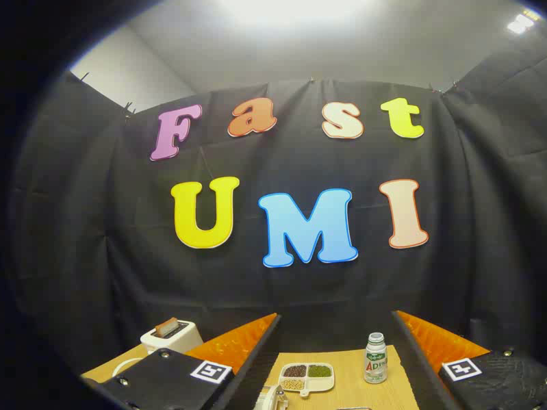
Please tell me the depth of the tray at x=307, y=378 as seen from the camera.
approx. 42.9 cm
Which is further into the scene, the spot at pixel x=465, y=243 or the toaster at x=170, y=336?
the spot at pixel x=465, y=243
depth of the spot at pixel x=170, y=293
approx. 78.5 cm
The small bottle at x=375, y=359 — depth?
approx. 34.8 cm
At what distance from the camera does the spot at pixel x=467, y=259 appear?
approx. 59.8 cm
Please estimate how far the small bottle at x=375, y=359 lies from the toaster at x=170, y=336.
approx. 55.2 cm
